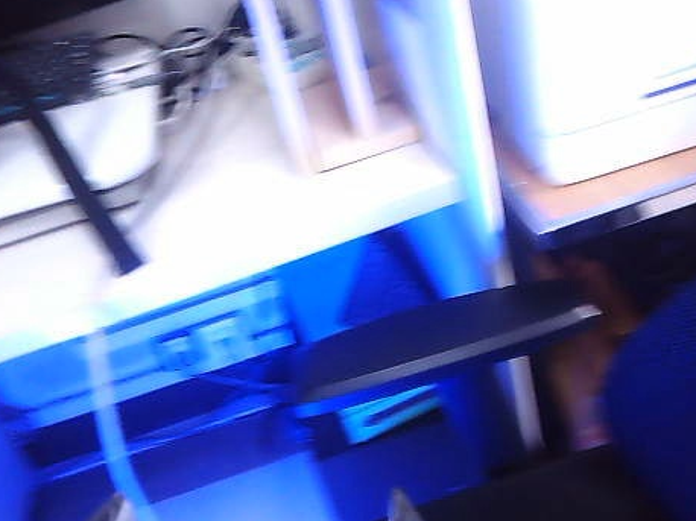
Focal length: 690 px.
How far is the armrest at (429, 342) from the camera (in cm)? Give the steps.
Real size: about 25.5 cm
Edges: (295, 382), (583, 298)
Size in the image = sqrt((583 - 295)^2 + (382 - 298)^2) = 300 px
Depth = focal length * real size / size in the image = 690 * 25.5 / 300 = 58.6 cm
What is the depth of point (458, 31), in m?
0.508
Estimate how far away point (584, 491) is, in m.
0.628
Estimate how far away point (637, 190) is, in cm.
59.4
